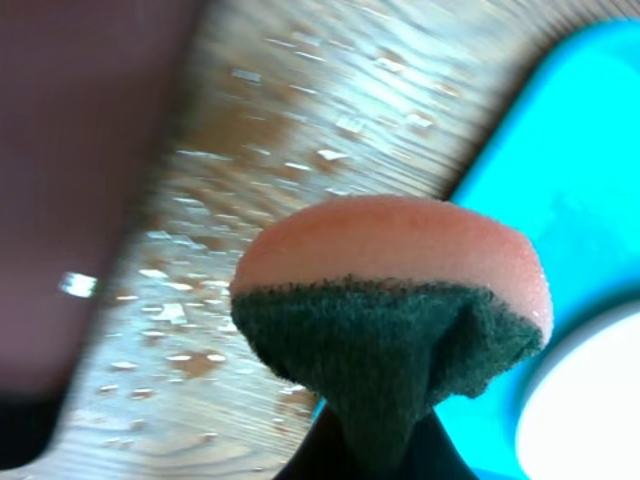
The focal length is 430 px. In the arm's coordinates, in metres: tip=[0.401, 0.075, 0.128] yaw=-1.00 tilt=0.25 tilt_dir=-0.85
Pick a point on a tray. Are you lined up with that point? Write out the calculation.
Tray: pixel (588, 147)
Going straight down, the gripper lands at: (309, 202)
Error right in the image ≈ 0.151 m
Error up in the image ≈ 0.023 m
Image right, in the arm's axes = (cos(yaw), sin(yaw)) = (cos(-1.00), sin(-1.00)) = (0.540, -0.841)
Image up, in the arm's axes = (-sin(yaw), cos(yaw)) = (0.841, 0.540)
Move = error right × image right + error up × image up = 0.151 × (0.540, -0.841) + 0.023 × (0.841, 0.540) = (0.101, -0.115) m
Goal = tip + move = (0.401, 0.075) + (0.101, -0.115) = (0.502, -0.040) m
Length of the move = √(0.101² + (-0.115)²) = 0.153 m
Lined up (within 0.02 m)? 0.153 ≥ 0.02, so no
